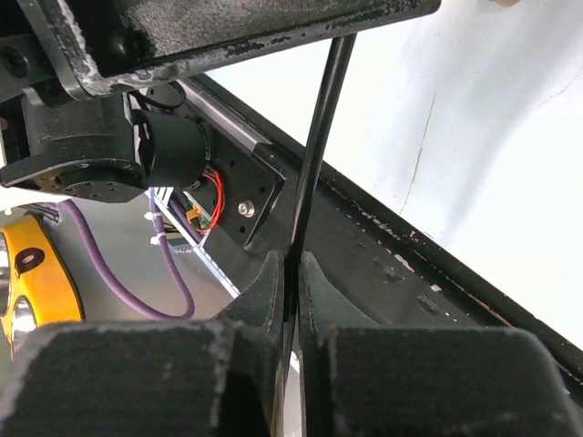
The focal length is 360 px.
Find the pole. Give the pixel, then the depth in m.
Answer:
[318, 156], 0.111 m

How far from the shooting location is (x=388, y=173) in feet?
0.754

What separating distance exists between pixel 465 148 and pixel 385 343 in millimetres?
197

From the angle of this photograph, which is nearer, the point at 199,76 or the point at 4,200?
the point at 4,200

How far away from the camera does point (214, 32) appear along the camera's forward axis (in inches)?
3.34

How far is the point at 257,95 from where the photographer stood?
294 millimetres

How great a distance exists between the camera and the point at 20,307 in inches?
19.65

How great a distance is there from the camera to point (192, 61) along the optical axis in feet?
0.273

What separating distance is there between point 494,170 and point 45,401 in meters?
0.213

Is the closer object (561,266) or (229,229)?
(561,266)

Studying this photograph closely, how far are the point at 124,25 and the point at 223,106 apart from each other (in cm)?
24.2

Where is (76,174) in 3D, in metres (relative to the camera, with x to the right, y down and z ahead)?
(-0.133, -0.028, 0.214)

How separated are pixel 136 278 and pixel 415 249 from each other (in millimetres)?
331

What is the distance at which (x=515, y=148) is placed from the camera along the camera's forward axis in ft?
0.613

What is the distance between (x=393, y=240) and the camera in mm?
232

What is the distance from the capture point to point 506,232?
192 millimetres

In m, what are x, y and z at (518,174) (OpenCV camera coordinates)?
(0.118, -0.025, 0.186)
